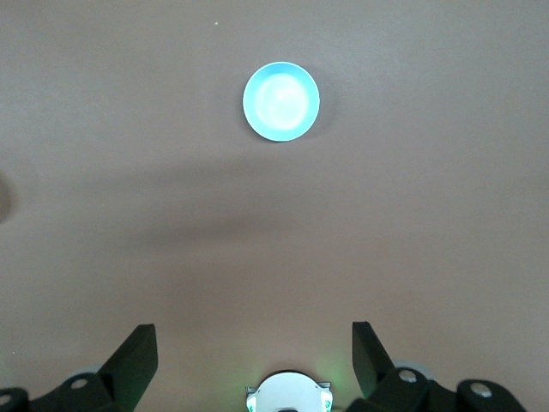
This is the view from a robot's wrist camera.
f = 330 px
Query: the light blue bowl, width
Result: 12.3 centimeters.
